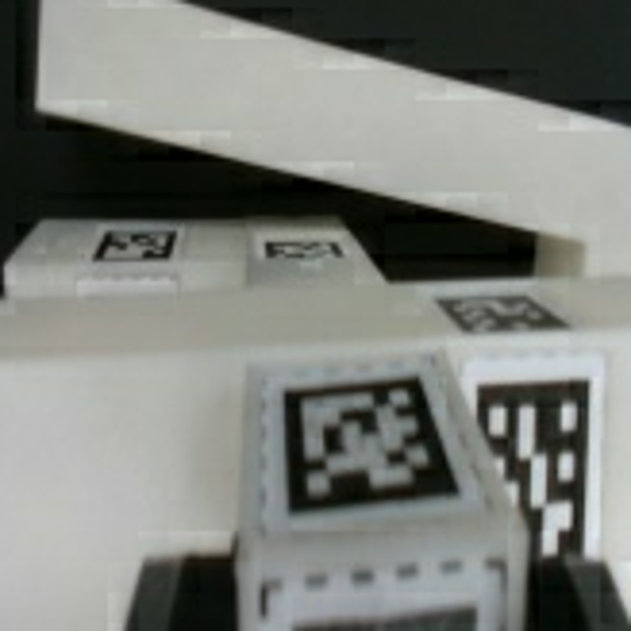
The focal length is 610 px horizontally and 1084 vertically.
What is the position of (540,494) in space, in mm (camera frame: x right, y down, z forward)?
(41, 18, 110)

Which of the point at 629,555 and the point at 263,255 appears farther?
the point at 263,255

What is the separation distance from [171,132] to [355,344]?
0.074m

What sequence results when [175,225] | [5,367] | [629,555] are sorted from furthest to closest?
[175,225] > [629,555] > [5,367]

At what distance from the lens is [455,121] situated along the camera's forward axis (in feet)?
0.537

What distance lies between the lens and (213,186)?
189mm

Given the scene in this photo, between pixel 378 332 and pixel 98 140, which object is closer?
pixel 378 332

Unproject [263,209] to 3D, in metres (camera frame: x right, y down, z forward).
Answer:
(-0.016, -0.019, 0.192)

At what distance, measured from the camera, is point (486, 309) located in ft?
0.387

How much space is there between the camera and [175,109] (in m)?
0.155

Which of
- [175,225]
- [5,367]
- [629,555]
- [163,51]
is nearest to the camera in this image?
[5,367]

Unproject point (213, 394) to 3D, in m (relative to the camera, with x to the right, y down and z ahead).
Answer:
(-0.016, 0.007, 0.096)

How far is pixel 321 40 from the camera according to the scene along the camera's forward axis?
7.39 inches

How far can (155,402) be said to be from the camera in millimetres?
95

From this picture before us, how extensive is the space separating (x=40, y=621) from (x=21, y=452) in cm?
1.5

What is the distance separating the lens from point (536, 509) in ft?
0.361

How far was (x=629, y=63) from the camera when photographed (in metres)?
0.197

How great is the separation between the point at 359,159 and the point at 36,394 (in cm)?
9.2

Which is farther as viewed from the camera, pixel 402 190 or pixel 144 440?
pixel 402 190

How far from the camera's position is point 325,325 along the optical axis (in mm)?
109

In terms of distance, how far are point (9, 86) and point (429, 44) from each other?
0.127m
